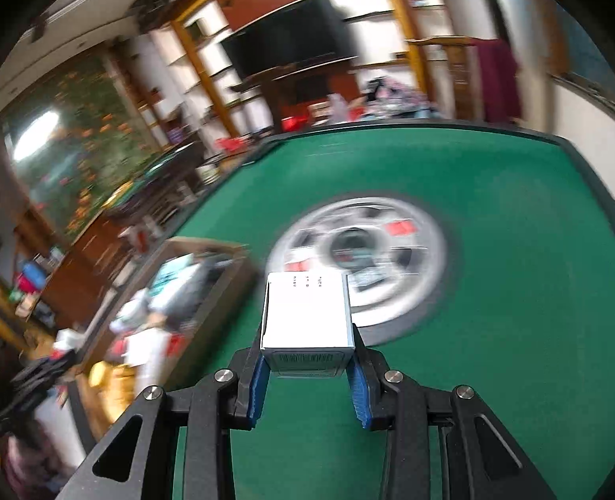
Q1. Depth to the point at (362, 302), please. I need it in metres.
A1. 0.220 metres

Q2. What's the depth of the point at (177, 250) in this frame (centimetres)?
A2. 38.6 centimetres

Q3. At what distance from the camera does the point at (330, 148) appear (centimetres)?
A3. 51.3 centimetres

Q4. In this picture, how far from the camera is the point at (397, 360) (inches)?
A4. 6.8 inches

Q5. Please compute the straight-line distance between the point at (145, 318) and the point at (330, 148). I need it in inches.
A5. 19.3 inches

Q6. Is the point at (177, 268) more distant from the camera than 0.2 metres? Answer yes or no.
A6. yes

